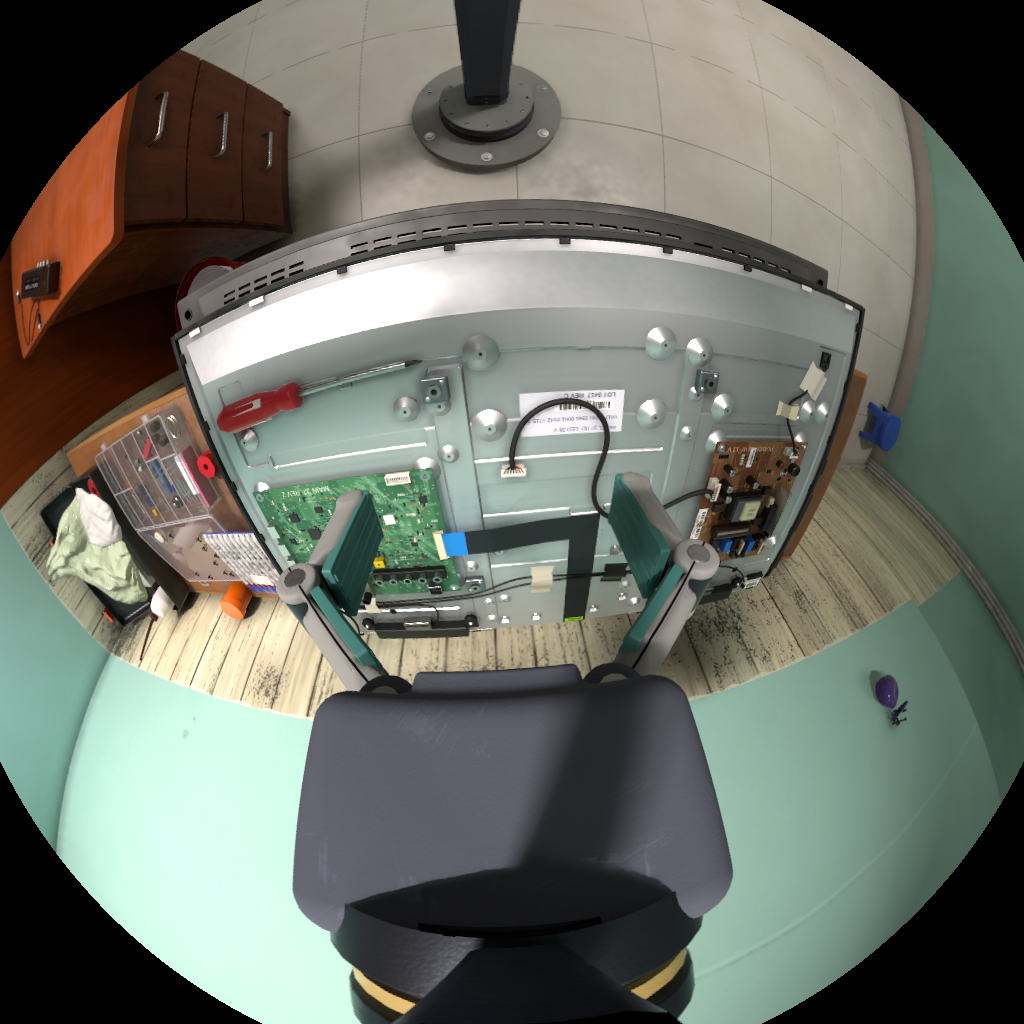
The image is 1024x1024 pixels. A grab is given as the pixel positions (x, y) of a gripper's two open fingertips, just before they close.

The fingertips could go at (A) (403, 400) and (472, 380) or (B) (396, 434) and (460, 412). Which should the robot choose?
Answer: A

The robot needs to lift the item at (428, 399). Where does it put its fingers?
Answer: [[410, 398], [466, 392]]

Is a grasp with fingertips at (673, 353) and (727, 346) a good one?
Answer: No

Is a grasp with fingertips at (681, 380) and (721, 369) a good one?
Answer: Yes

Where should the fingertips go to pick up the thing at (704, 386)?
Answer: [[675, 382], [728, 364]]

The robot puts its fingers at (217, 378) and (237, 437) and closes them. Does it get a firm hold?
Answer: No

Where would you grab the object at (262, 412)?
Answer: [[299, 364], [315, 413]]

